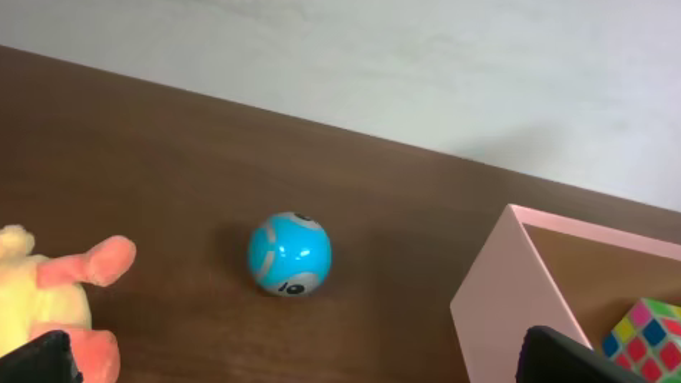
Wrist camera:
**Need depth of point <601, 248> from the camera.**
about 13.7 inches

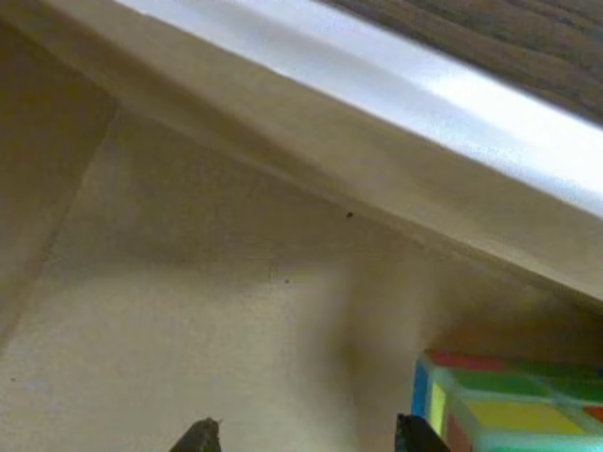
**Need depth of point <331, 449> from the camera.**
about 5.4 inches

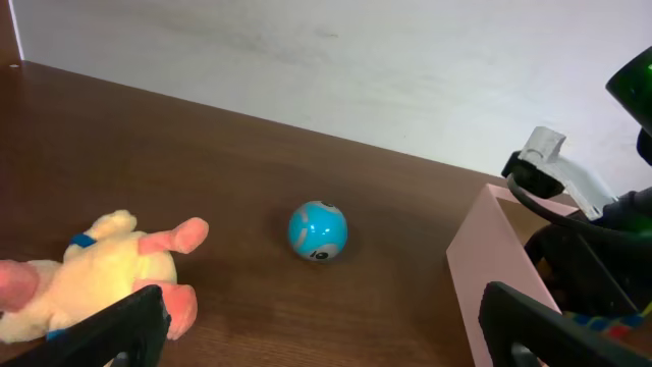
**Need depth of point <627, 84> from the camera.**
about 8.1 inches

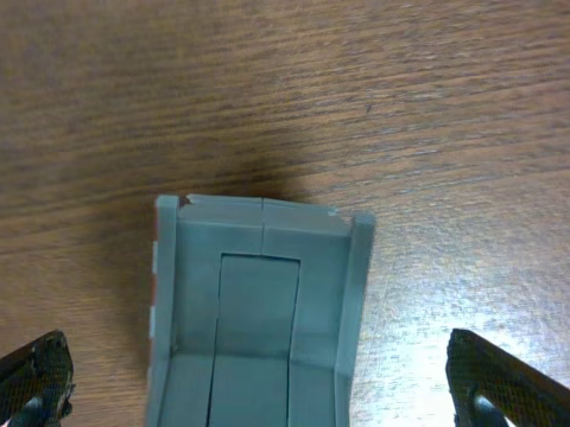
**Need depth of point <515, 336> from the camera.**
about 6.5 inches

